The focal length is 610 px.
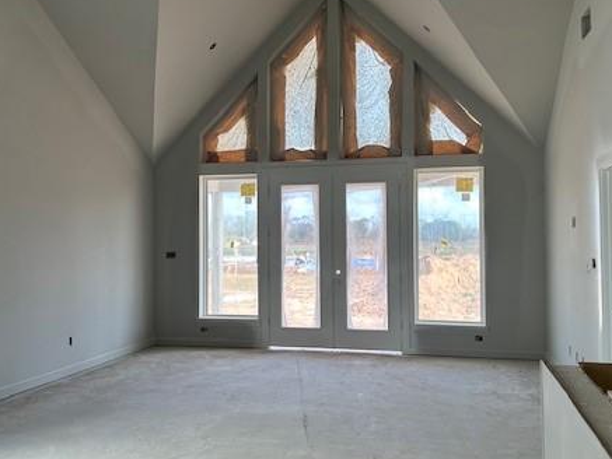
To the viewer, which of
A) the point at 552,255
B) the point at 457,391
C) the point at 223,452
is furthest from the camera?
the point at 552,255

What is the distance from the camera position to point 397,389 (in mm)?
5473

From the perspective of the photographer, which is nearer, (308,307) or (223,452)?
(223,452)

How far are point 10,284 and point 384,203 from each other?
4.19m

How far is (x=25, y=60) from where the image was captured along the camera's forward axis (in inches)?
209

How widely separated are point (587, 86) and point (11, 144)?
15.4 ft

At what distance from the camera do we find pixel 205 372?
615cm

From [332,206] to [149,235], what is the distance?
239cm

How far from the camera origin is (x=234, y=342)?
25.2 feet

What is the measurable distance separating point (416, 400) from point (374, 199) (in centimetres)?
292

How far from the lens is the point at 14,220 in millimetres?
5166

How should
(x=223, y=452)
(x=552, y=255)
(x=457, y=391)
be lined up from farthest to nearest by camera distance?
(x=552, y=255) > (x=457, y=391) > (x=223, y=452)

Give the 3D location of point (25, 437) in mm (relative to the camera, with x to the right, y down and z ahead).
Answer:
(-1877, 1393, 4023)

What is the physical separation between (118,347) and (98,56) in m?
3.23

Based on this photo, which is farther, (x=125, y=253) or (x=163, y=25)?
(x=125, y=253)

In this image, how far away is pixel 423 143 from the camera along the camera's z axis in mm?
7267

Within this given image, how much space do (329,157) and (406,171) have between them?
948mm

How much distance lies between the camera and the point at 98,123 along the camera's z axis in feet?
21.2

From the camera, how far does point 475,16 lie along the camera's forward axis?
5333mm

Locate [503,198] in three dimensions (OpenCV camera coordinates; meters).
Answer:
(2.24, -0.36, 7.02)

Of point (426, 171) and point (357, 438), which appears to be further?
point (426, 171)

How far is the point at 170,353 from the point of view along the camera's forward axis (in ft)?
23.7

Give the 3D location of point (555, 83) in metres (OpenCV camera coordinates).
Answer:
(2.41, -1.41, 5.96)
